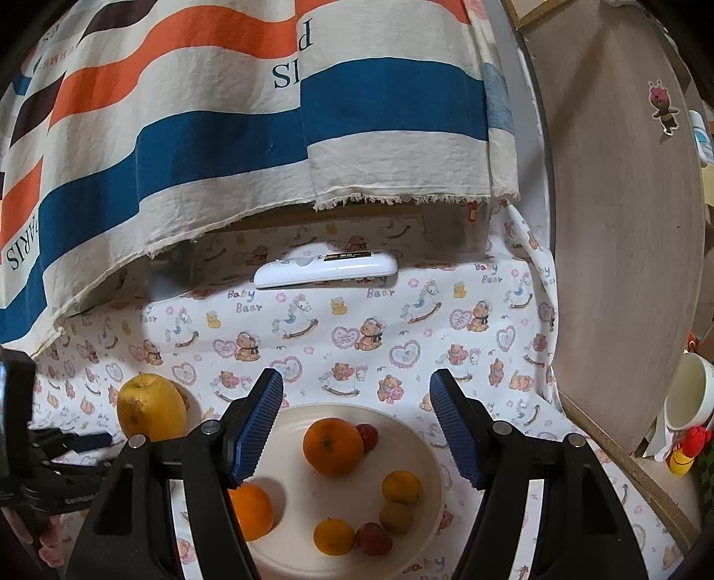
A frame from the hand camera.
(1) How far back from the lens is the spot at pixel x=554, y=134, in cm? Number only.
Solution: 21.6
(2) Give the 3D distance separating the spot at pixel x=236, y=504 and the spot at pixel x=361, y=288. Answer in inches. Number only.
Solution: 8.6
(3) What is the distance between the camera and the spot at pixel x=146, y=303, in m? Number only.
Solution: 0.253
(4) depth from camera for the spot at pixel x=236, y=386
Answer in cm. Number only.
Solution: 28.6
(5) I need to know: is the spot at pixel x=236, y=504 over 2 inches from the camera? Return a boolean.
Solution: True
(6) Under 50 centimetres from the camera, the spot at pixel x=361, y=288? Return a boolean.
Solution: True
